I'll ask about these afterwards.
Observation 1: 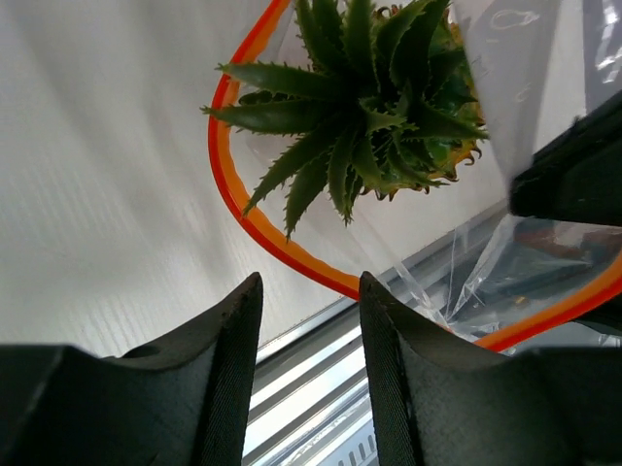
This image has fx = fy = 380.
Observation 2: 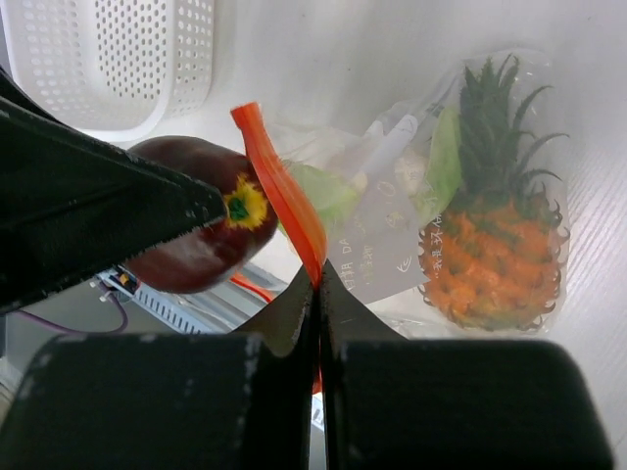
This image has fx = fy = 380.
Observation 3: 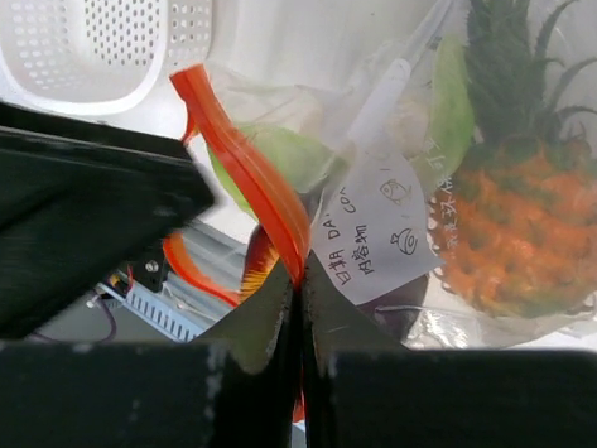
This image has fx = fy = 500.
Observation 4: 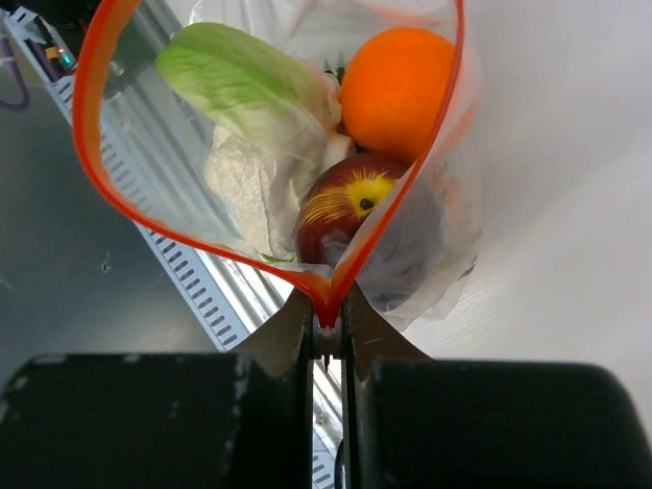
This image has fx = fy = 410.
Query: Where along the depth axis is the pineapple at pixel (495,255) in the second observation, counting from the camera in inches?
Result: 12.7
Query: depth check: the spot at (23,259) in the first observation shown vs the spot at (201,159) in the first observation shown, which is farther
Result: spot at (201,159) in the first observation shown
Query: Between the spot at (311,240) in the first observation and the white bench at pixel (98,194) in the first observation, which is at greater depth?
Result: spot at (311,240) in the first observation
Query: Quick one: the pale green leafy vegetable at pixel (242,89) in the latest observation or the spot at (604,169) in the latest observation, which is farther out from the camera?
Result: spot at (604,169) in the latest observation
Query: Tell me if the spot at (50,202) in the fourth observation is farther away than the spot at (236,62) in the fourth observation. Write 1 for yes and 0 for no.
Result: 1
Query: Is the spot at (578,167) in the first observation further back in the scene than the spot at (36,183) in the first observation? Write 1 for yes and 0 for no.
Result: 0
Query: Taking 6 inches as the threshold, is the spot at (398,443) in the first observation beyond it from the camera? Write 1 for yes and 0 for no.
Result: 0
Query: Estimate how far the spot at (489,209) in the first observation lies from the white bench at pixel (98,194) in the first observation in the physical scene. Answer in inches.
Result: 14.4
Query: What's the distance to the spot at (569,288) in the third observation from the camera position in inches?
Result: 12.7
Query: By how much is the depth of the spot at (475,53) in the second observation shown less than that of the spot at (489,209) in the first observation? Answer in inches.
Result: 4.2
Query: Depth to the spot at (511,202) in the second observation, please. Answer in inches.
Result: 12.5
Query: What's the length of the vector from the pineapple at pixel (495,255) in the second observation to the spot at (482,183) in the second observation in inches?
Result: 2.4
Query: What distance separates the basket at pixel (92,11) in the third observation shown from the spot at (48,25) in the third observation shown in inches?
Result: 1.8
